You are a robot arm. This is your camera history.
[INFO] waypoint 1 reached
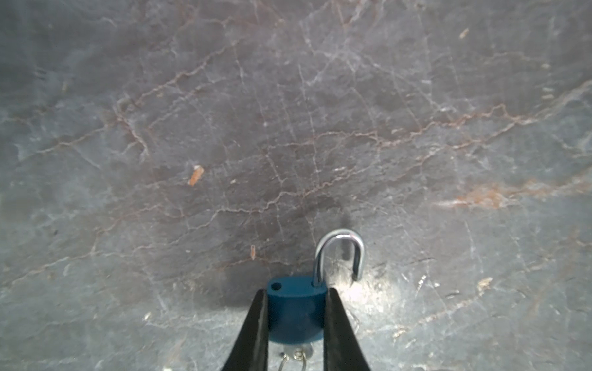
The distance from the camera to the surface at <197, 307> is 4.0 inches.
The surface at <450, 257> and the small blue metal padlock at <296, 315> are 3.0 inches apart.
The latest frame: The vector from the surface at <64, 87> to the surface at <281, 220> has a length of 3.9 inches.
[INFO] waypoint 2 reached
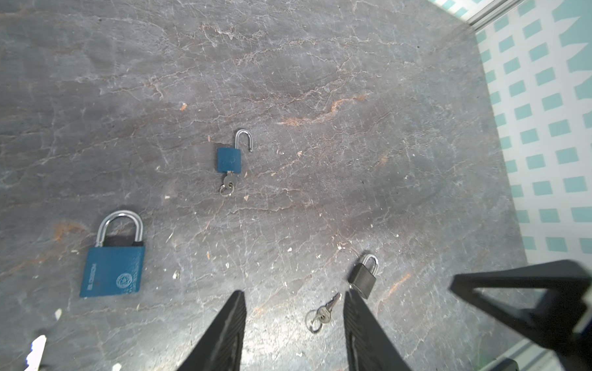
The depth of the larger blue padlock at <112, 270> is 6.9 inches.
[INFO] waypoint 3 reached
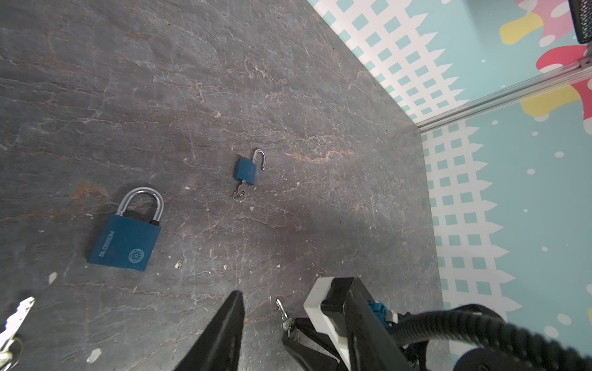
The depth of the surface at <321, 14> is 19.9 inches.
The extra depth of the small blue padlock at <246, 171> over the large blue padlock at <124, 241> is 3.6 inches.
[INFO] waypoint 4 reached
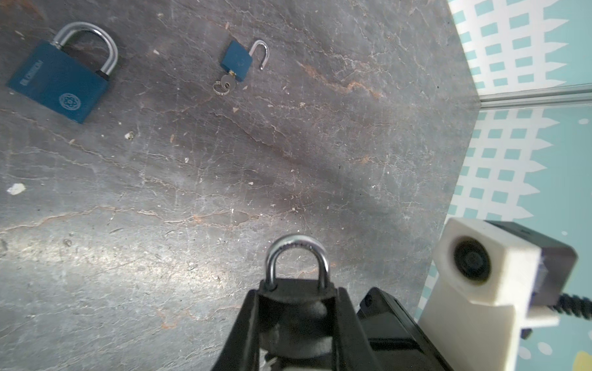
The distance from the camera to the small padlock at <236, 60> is 8.2 inches.
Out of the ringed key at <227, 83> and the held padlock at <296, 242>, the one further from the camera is the ringed key.
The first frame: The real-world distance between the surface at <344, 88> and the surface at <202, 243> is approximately 3.4 inches.
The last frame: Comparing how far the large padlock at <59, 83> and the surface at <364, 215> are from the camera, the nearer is the large padlock at <59, 83>.
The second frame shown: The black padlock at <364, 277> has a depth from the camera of 11.2 inches.
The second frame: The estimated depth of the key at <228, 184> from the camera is 9.2 inches.
